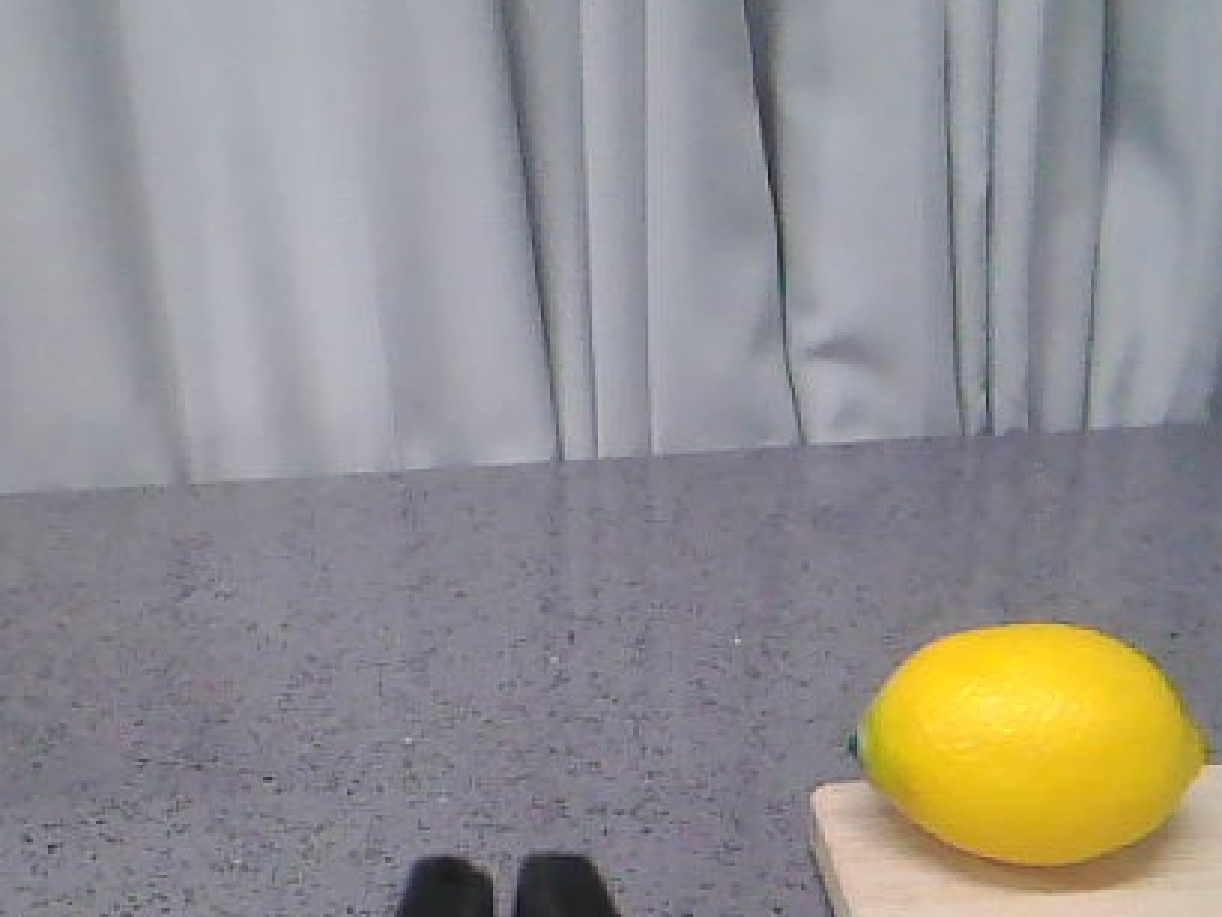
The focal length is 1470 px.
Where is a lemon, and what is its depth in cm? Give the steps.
Pixel: (1035, 742)
Edges: (964, 853), (1099, 635)
Size in pixels = √((1099 − 964)² + (853 − 635)²) = 256 px
Physical size ≈ 7.1 cm
Depth = focal length × physical size / size in pixels = 1470 × 7.1 / 256 = 40.8 cm
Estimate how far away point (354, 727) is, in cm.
53.8
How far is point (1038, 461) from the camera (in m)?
0.72
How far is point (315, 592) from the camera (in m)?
0.64
